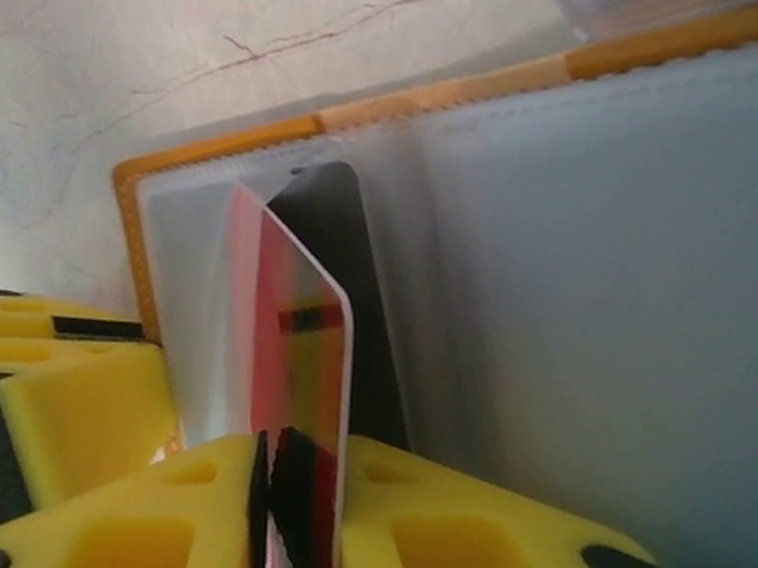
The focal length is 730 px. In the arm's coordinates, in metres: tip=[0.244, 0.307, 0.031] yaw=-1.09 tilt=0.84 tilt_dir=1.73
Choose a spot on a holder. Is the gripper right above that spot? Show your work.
Holder: at (619, 307)
Spot straight below the gripper: (289, 471)
Offset right in the picture ~ 0.031 m
Offset up in the picture ~ 0.025 m
Picture right, in the arm's axes = (cos(yaw), sin(yaw)) = (cos(-1.09), sin(-1.09)) = (0.462, -0.887)
Picture up, in the arm's axes = (-sin(yaw), cos(yaw)) = (0.887, 0.462)
Move = offset right * picture right + offset up * picture up = 0.031 * (0.462, -0.887) + 0.025 * (0.887, 0.462) = (0.036, -0.016) m
New position = tip + move = (0.244, 0.307) + (0.036, -0.016) = (0.280, 0.291) m
Length of the move = sqrt(0.036**2 + (-0.016)**2) = 0.039 m
Lined up (within 0.02 m)? 0.039 >= 0.02, so no
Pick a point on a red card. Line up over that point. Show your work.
Red card: at (315, 344)
Spot straight below the gripper: (289, 471)
Offset right in the picture ~ 0.006 m
Offset up in the picture ~ 0.020 m
Picture right, in the arm's axes = (cos(yaw), sin(yaw)) = (cos(-1.09), sin(-1.09)) = (0.462, -0.887)
Picture up, in the arm's axes = (-sin(yaw), cos(yaw)) = (0.887, 0.462)
Move = offset right * picture right + offset up * picture up = 0.006 * (0.462, -0.887) + 0.020 * (0.887, 0.462) = (0.021, 0.004) m
New position = tip + move = (0.244, 0.307) + (0.021, 0.004) = (0.265, 0.311) m
Length of the move = sqrt(0.021**2 + 0.004**2) = 0.021 m
Lined up before the move (within 0.02 m)? 0.021 >= 0.02, so no
